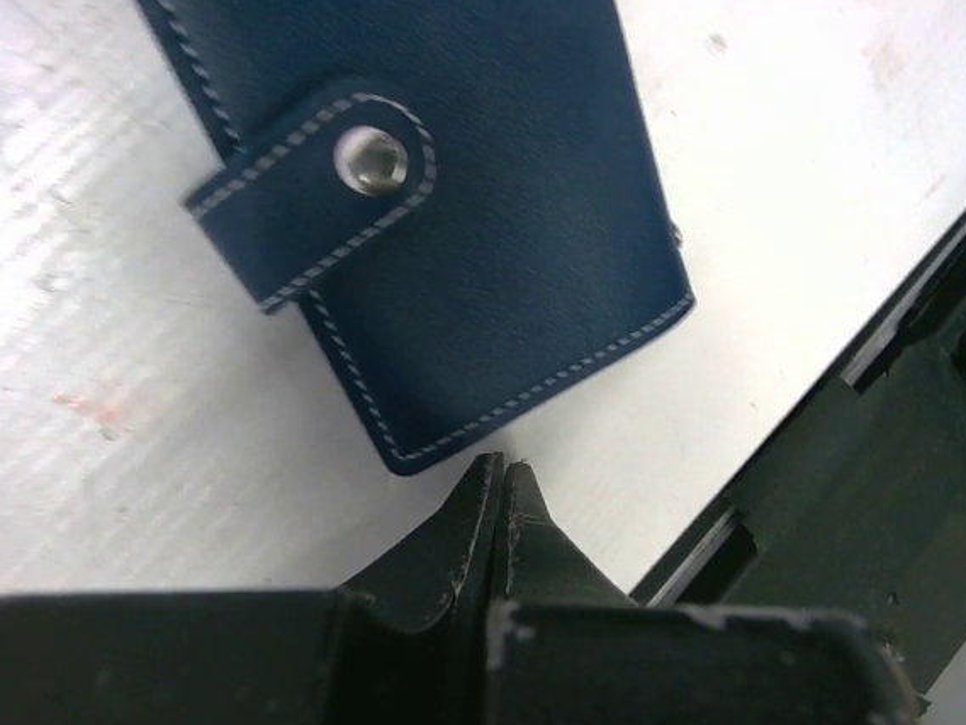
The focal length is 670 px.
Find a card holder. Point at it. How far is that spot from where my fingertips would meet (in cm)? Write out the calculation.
Where the fingertips would meet: pixel (503, 475), depth: about 14.9 cm
Card holder: pixel (437, 182), depth: about 11.2 cm
Ahead = object depth - fingertip depth = 11.2 - 14.9 = -3.7 cm
Right of the fingertips: about -1.0 cm
Down from the fingertips: about -5.3 cm
Total distance = sqrt(ahead^2 + right^2 + down^2) = sqrt((-3.7)^2 + (-1.0)^2 + (-5.3)^2) = 6.5 cm
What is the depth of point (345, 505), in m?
0.140
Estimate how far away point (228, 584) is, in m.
0.133
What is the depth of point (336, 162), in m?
0.103
